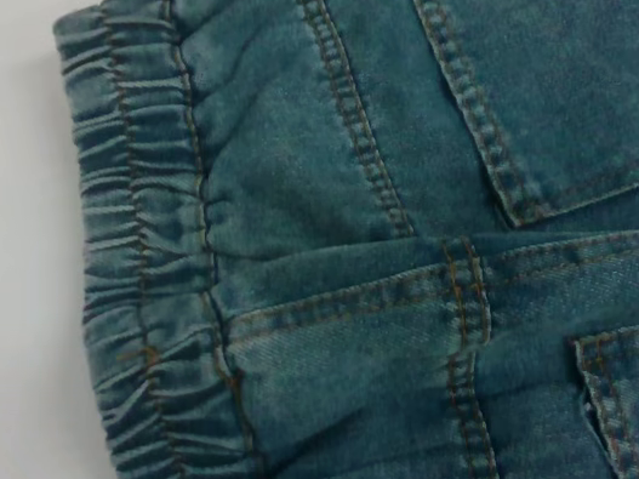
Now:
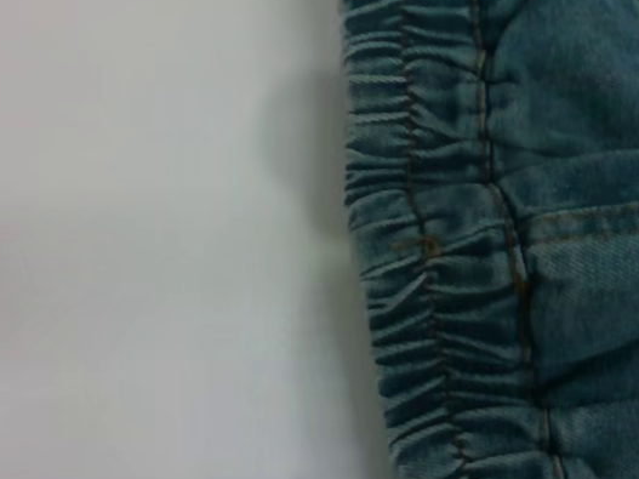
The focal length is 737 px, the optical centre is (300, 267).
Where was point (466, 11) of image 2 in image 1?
[185, 142]
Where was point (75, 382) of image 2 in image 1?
out of view
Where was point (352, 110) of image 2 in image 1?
[87, 239]
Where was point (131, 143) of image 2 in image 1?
out of view
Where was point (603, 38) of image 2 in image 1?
[304, 153]
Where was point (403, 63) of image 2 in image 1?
[131, 193]
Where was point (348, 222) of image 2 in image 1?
[83, 340]
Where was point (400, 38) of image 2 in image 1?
[129, 171]
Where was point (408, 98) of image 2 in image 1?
[136, 224]
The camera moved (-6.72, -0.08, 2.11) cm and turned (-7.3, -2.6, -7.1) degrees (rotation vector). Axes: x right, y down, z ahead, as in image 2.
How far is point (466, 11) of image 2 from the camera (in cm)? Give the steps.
In image 1: (185, 142)
Lens distortion: small
Without the rotation = (185, 142) rotated by (7.3, 2.6, 7.1) degrees = (239, 32)
Disparity in x = 239 - 466 = -227 px
Pixels from centre = 239 - 300 = -61 px
Depth = (focal length × move right - pixels from centre × move ahead) / disparity = (737 × (-6.72) - (-61) × 2.11) / (-227) = (-4952.64 - (-128.71)) / (-227) = -4823.93 / (-227) = 21.3 cm
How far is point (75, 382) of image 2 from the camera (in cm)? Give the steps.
In image 1: out of view, so can't triangulate
Estimated depth ≈ 20.3 cm
